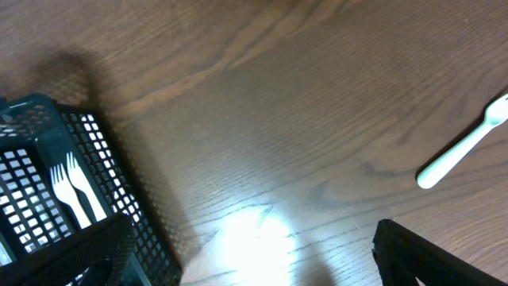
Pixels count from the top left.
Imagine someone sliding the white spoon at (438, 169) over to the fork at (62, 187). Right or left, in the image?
left
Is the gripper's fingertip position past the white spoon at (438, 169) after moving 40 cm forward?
Yes
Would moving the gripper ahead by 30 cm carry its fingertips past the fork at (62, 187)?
Yes
